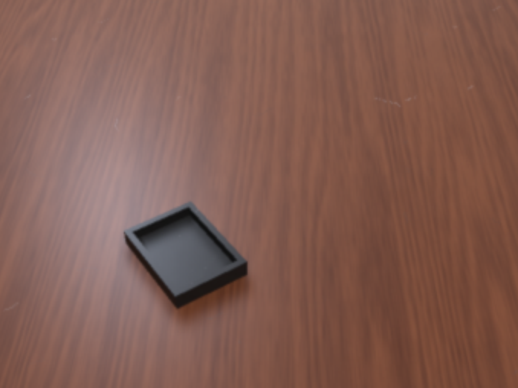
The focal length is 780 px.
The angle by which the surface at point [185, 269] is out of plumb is 90°.
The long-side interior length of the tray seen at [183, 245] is 6 cm.
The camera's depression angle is 41°.
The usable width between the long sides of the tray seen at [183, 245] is 4 cm.
